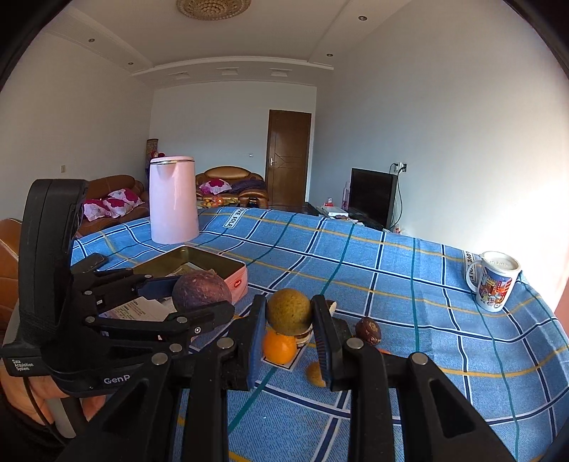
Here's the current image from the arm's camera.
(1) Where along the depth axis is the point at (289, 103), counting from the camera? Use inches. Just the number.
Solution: 151.0
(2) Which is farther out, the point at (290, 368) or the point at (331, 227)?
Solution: point at (331, 227)
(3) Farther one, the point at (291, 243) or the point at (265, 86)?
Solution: point at (265, 86)
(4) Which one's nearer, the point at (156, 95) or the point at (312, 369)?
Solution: point at (312, 369)
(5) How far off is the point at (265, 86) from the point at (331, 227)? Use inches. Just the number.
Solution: 175.6
